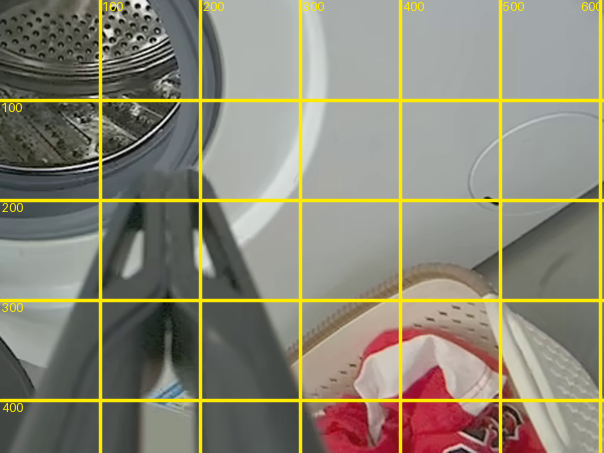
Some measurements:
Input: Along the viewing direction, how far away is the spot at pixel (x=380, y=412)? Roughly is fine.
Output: about 64 centimetres
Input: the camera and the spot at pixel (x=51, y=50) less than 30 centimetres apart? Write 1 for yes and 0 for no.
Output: 0
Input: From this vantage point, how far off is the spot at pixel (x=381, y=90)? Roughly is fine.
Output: about 51 centimetres
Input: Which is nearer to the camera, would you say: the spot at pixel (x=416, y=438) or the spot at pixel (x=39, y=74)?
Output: the spot at pixel (x=416, y=438)
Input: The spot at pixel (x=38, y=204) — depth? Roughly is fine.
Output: about 62 centimetres
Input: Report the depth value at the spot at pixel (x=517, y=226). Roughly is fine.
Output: about 65 centimetres
